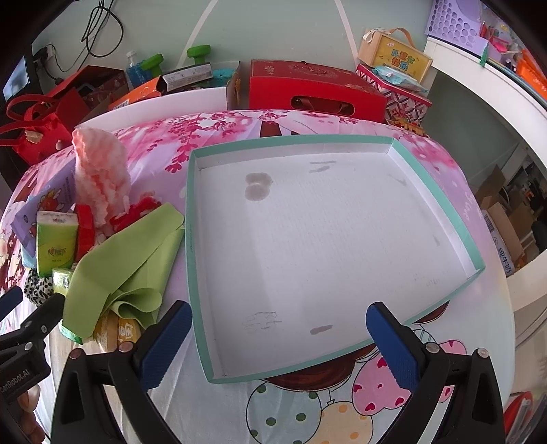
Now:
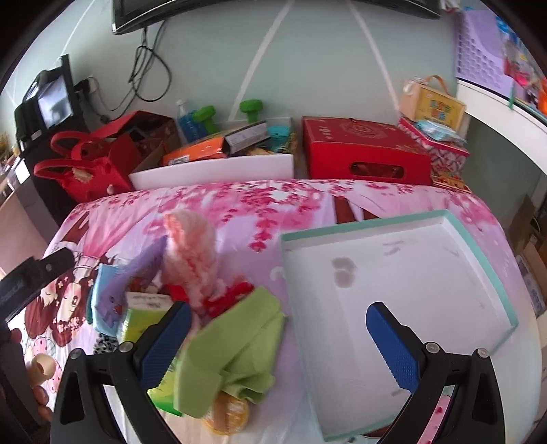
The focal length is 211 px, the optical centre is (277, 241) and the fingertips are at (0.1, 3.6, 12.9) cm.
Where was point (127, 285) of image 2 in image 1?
[39, 204]
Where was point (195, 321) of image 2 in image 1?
[98, 240]
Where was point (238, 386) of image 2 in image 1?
[120, 303]
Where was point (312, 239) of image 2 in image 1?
[227, 155]
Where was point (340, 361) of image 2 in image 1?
[243, 283]
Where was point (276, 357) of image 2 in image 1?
[169, 273]
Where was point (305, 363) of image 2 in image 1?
[195, 279]
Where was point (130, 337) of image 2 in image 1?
[42, 260]
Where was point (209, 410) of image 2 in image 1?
[104, 335]
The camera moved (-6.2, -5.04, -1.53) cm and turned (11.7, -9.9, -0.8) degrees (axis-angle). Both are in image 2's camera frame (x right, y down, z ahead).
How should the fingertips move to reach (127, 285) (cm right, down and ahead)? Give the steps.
Match in image 1: (39, 204)
Lens distortion: too large to triangulate
Estimated depth ~ 14.3 cm
Right of the camera ~ -12.7 cm
Down from the camera ~ 3.7 cm
Offset = (right, down, depth) - fingertips = (-12.7, 3.7, 14.3) - (0.1, 3.6, 12.9) = (-12.8, 0.1, 1.4) cm
Between the fingers? no
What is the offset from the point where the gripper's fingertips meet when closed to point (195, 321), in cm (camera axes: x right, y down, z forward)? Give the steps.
Match in image 1: (98, 240)
Lens distortion: too large to triangulate
Estimated depth ~ 18.4 cm
Right of the camera ~ -8.0 cm
Down from the camera ~ 7.9 cm
Offset = (right, down, depth) - fingertips = (-8.0, 7.9, 18.4) - (0.1, 3.6, 12.9) = (-8.1, 4.3, 5.5) cm
Between the fingers? no
